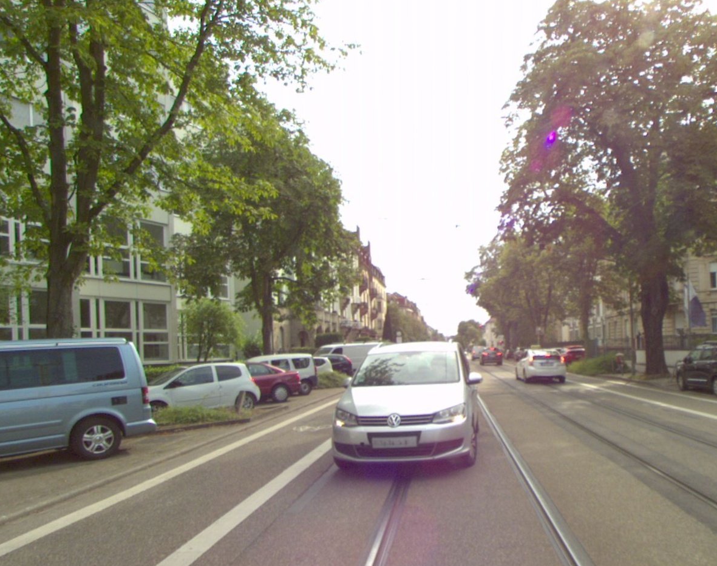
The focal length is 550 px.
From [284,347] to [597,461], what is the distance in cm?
3936

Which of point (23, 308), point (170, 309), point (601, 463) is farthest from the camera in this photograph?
point (170, 309)

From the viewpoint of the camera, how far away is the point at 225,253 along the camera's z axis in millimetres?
21372

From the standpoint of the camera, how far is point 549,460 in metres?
7.52

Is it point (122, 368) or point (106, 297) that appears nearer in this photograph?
point (122, 368)

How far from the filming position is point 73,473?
9004mm

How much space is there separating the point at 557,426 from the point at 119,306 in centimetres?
2496

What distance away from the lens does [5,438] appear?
8.61 m

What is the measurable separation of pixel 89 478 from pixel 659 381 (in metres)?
19.7

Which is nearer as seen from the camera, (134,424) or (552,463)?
(552,463)

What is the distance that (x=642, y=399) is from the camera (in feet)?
49.7

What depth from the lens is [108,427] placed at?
31.5ft

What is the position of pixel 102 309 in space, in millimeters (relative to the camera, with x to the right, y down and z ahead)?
(-10599, 1315, 25493)

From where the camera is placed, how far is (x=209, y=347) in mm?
30782

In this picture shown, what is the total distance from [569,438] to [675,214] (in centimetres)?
1099

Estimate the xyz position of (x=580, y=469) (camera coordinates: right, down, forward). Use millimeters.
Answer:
(2969, 2466, 6772)

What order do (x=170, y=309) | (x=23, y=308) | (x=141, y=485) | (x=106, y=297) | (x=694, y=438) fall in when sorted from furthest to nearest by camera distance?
(x=170, y=309) → (x=106, y=297) → (x=23, y=308) → (x=694, y=438) → (x=141, y=485)

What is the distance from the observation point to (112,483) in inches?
310

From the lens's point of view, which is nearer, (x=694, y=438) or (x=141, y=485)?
(x=141, y=485)

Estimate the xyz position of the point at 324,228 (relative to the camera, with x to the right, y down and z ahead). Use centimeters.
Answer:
(-123, -224, 2466)

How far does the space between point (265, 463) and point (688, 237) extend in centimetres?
2019

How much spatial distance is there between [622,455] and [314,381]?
15523 mm

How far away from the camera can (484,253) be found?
6918cm
